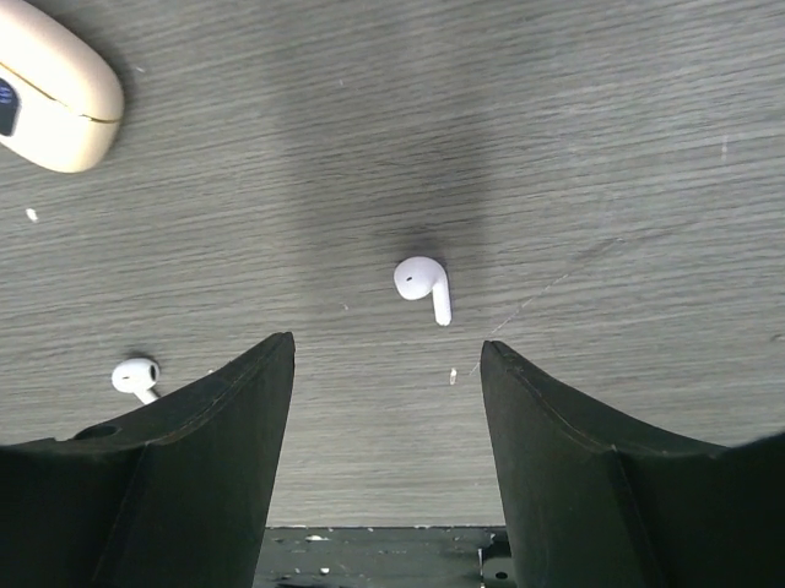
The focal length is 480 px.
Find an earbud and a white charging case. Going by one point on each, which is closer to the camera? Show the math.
Earbud: at (421, 276), depth ~ 17.5 cm
White charging case: at (61, 94), depth ~ 14.7 cm
Comparison: 14.7 < 17.5
Answer: white charging case
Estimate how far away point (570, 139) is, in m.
0.156
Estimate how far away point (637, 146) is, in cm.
15.4
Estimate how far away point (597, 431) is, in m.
0.076
